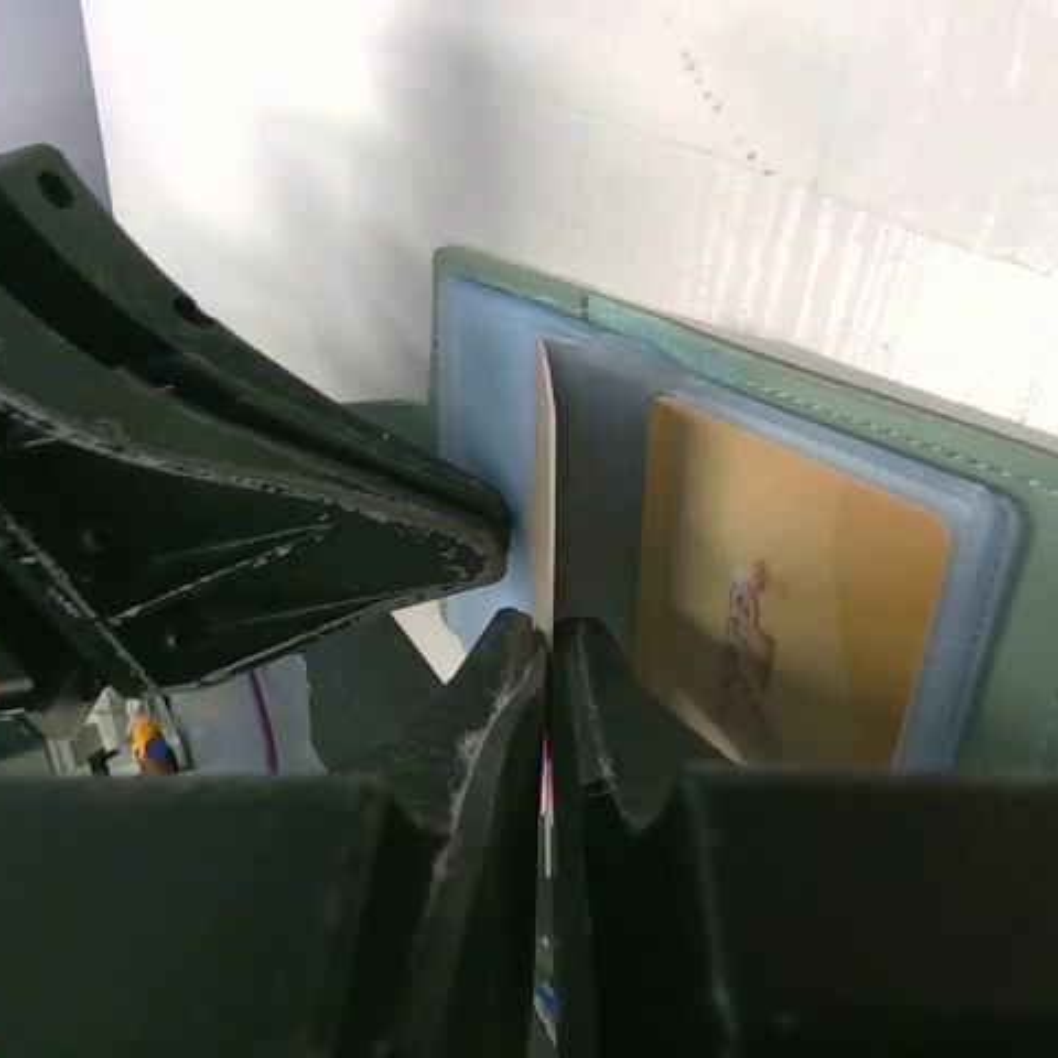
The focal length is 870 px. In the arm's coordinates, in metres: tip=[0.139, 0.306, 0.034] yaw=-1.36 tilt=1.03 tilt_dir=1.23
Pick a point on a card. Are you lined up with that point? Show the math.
Card: pixel (787, 574)
Going straight down, the gripper lands at: (634, 601)
Gap right in the image ≈ 0.033 m
Gap up in the image ≈ 0.019 m
Image right, in the arm's axes = (cos(yaw), sin(yaw)) = (cos(-1.36), sin(-1.36)) = (0.209, -0.978)
Image up, in the arm's axes = (-sin(yaw), cos(yaw)) = (0.978, 0.209)
Move = gap right × image right + gap up × image up = 0.033 × (0.209, -0.978) + 0.019 × (0.978, 0.209) = (0.025, -0.028) m
Goal = tip + move = (0.139, 0.306) + (0.025, -0.028) = (0.164, 0.278) m
Distance to move = √(0.025² + (-0.028)²) = 0.038 m
Lined up (within 0.02 m)? 0.038 ≥ 0.02, so no
